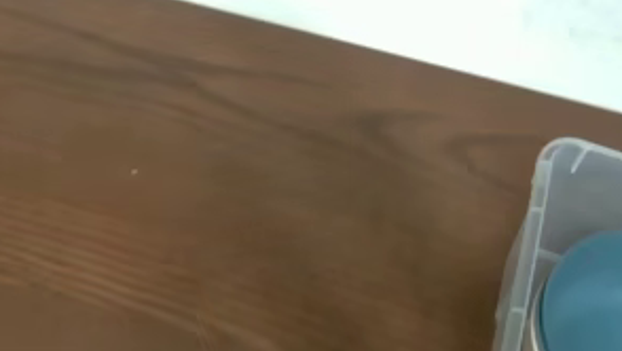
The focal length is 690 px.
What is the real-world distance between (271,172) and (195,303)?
14.5 centimetres

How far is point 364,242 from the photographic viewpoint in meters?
0.599

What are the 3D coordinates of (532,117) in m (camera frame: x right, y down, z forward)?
(0.226, -0.059, 0.701)

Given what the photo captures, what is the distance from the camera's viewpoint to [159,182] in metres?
0.618

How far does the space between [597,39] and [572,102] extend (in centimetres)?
8.7

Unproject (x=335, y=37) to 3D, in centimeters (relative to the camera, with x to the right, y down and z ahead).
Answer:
(2.6, -14.4, 73.8)

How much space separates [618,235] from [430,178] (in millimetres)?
197

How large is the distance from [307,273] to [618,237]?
0.806 feet

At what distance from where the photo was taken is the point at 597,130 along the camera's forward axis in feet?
2.286

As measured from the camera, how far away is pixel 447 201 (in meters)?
0.631

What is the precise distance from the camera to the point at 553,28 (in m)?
0.653

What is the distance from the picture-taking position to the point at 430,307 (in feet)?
1.859

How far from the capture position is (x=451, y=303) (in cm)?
57.1

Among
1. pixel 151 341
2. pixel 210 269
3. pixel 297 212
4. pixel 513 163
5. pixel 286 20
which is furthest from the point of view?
pixel 286 20

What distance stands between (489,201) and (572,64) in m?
0.169

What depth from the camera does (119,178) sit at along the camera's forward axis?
61.6 cm

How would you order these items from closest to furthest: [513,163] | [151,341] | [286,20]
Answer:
[151,341], [513,163], [286,20]

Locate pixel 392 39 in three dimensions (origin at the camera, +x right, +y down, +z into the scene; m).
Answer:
(0.084, -0.139, 0.719)

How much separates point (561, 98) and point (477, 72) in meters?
0.093

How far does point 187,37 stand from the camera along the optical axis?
72.3cm

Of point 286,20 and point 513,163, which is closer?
point 513,163

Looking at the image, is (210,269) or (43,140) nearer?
(210,269)

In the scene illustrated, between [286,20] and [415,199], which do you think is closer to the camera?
[415,199]
